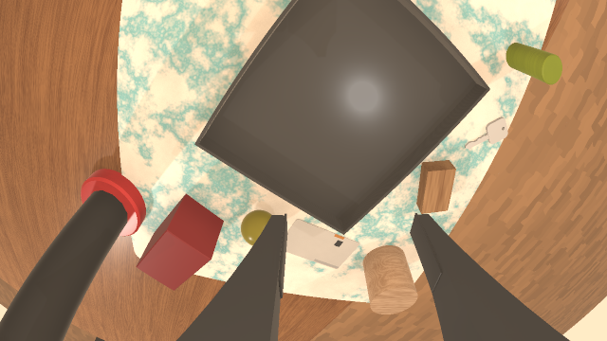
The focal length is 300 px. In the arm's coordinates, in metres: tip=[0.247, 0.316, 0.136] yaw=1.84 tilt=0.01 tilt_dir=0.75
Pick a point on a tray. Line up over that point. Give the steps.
Tray: pixel (341, 104)
Spot straight below the gripper: (328, 106)
Error right in the image ≈ 0.012 m
Error up in the image ≈ 0.003 m
Image right, in the arm's axes = (cos(yaw), sin(yaw)) = (cos(1.84), sin(1.84)) = (-0.266, 0.964)
Image up, in the arm's axes = (-sin(yaw), cos(yaw)) = (-0.964, -0.266)
Move = error right × image right + error up × image up = 0.012 × (-0.266, 0.964) + 0.003 × (-0.964, -0.266) = (-0.006, 0.011) m
New position = tip + move = (0.247, 0.316) + (-0.006, 0.011) = (0.241, 0.327) m
Length of the move = √((-0.006)² + 0.011²) = 0.013 m
Already lined up (within 0.02 m)? 0.013 < 0.02, so yes
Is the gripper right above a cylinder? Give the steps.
Cylinder: pixel (534, 62)
Spot straight below the gripper: (328, 106)
Error right in the image ≈ 0.173 m
Error up in the image ≈ 0.067 m
Image right, in the arm's axes = (cos(yaw), sin(yaw)) = (cos(1.84), sin(1.84)) = (-0.266, 0.964)
Image up, in the arm's axes = (-sin(yaw), cos(yaw)) = (-0.964, -0.266)
Move = error right × image right + error up × image up = 0.173 × (-0.266, 0.964) + 0.067 × (-0.964, -0.266) = (-0.111, 0.149) m
New position = tip + move = (0.247, 0.316) + (-0.111, 0.149) = (0.136, 0.465) m
Length of the move = √((-0.111)² + 0.149²) = 0.186 m
Lined up (within 0.02 m)? 0.186 ≥ 0.02, so no
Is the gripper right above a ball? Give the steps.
Ball: pixel (254, 225)
Spot straight below the gripper: (328, 106)
Error right in the image ≈ -0.069 m
Error up in the image ≈ -0.113 m
Image right, in the arm's axes = (cos(yaw), sin(yaw)) = (cos(1.84), sin(1.84)) = (-0.266, 0.964)
Image up, in the arm's axes = (-sin(yaw), cos(yaw)) = (-0.964, -0.266)
Move = error right × image right + error up × image up = -0.069 × (-0.266, 0.964) + (-0.113) × (-0.964, -0.266) = (0.127, -0.036) m
New position = tip + move = (0.247, 0.316) + (0.127, -0.036) = (0.374, 0.280) m
Length of the move = √(0.127² + (-0.036)²) = 0.132 m
Lined up (within 0.02 m)? 0.132 ≥ 0.02, so no
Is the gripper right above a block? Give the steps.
Block: pixel (435, 186)
Spot straight below the gripper: (328, 106)
Error right in the image ≈ 0.113 m
Error up in the image ≈ -0.074 m
Image right, in the arm's axes = (cos(yaw), sin(yaw)) = (cos(1.84), sin(1.84)) = (-0.266, 0.964)
Image up, in the arm's axes = (-sin(yaw), cos(yaw)) = (-0.964, -0.266)
Move = error right × image right + error up × image up = 0.113 × (-0.266, 0.964) + (-0.074) × (-0.964, -0.266) = (0.041, 0.129) m
New position = tip + move = (0.247, 0.316) + (0.041, 0.129) = (0.288, 0.445) m
Length of the move = √(0.041² + 0.129²) = 0.135 m
Lined up (within 0.02 m)? 0.135 ≥ 0.02, so no
